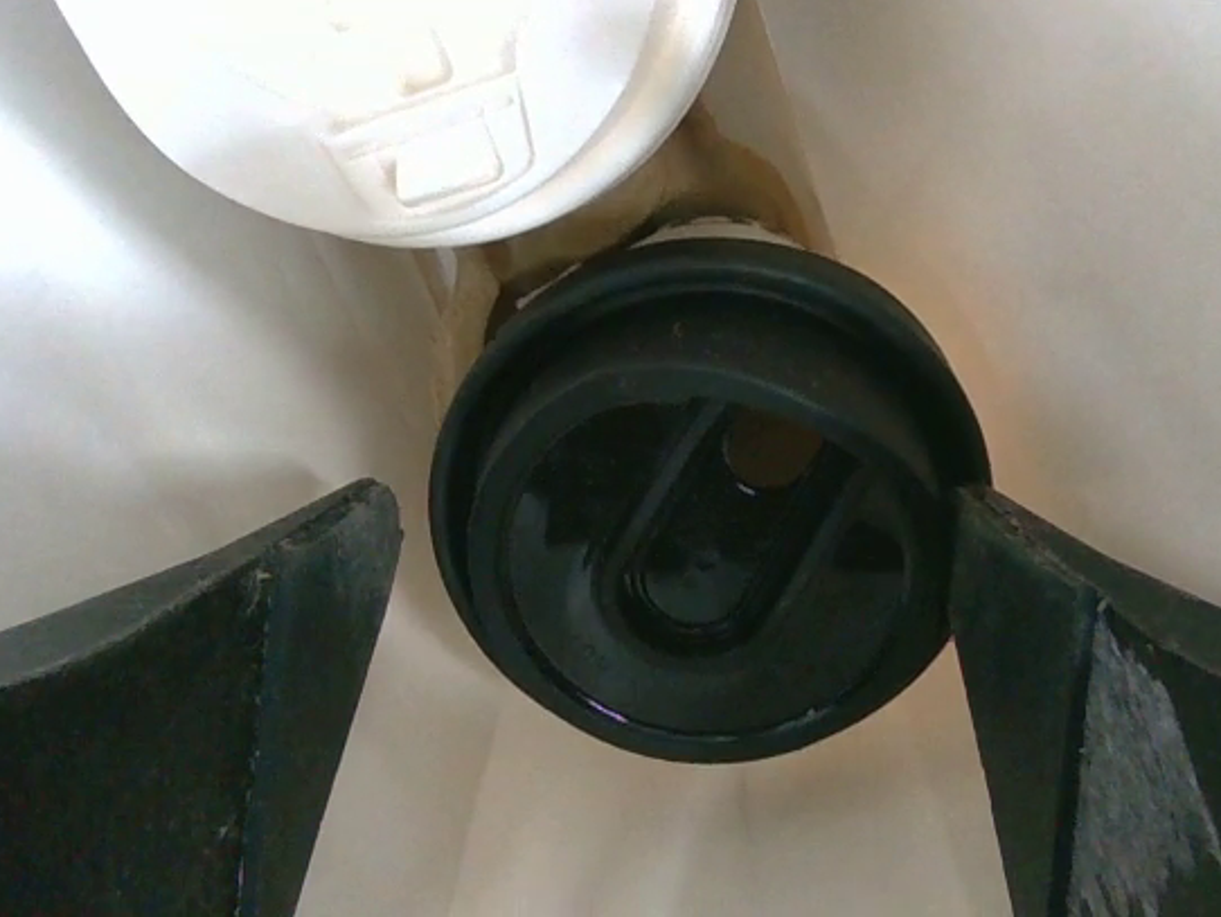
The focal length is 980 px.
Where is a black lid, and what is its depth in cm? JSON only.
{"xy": [715, 442], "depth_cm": 14.6}
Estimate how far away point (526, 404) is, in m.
0.143
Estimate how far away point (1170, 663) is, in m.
0.079
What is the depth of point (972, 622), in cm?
13.3
